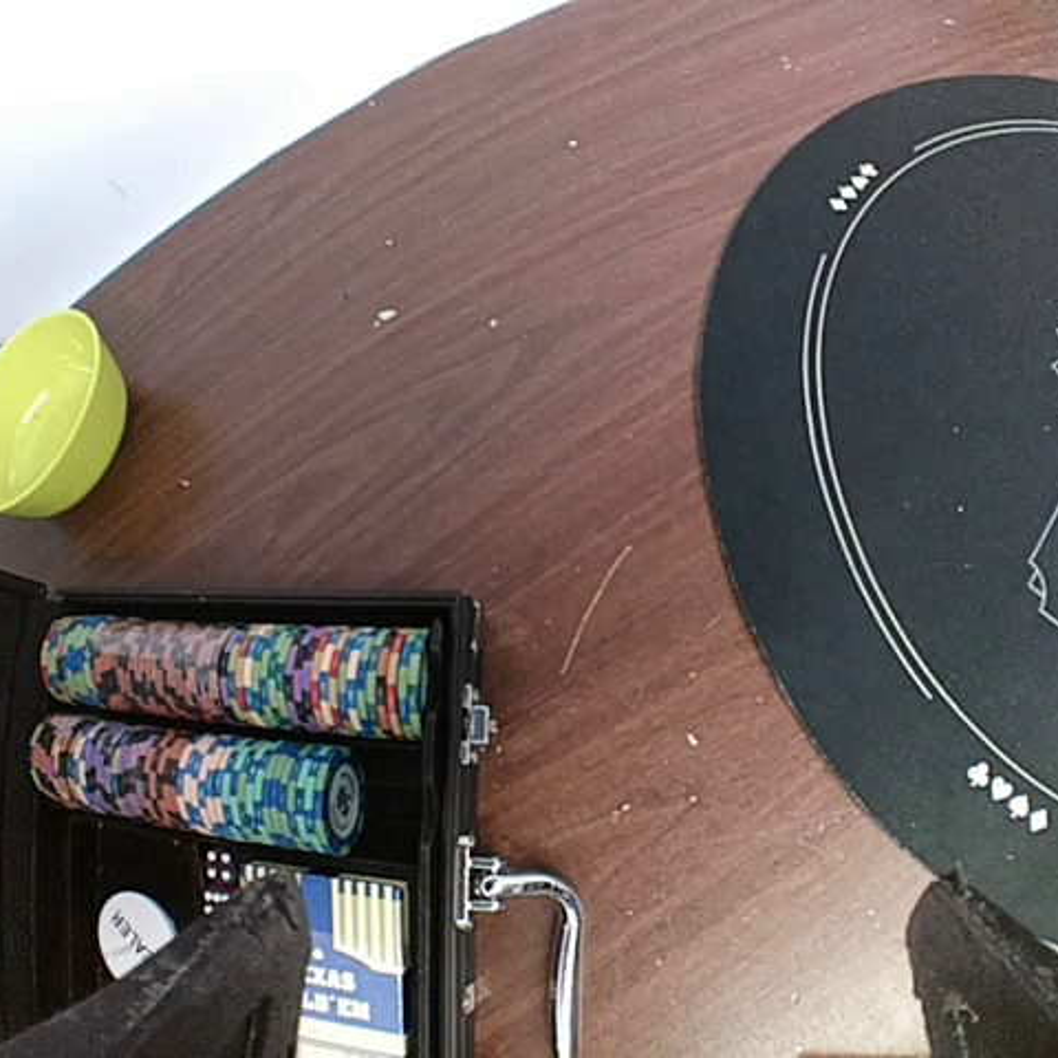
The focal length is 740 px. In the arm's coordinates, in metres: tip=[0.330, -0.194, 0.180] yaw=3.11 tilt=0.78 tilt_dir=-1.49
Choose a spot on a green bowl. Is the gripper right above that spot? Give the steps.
Green bowl: pixel (38, 435)
Where the gripper would land: (661, 852)
Gap right in the picture ≈ -0.330 m
Gap up in the picture ≈ 0.184 m
Picture right, in the arm's axes = (cos(yaw), sin(yaw)) = (cos(3.11), sin(3.11)) = (-1.000, 0.032)
Picture up, in the arm's axes = (-sin(yaw), cos(yaw)) = (-0.032, -1.000)
Move = gap right × picture right + gap up × picture up = -0.330 × (-1.000, 0.032) + 0.184 × (-0.032, -1.000) = (0.324, -0.195) m
Target = tip + move = (0.330, -0.194) + (0.324, -0.195) = (0.654, -0.389) m
Length of the move = √(0.324² + (-0.195)²) = 0.378 m
Lined up (within 0.02 m)? 0.378 ≥ 0.02, so no
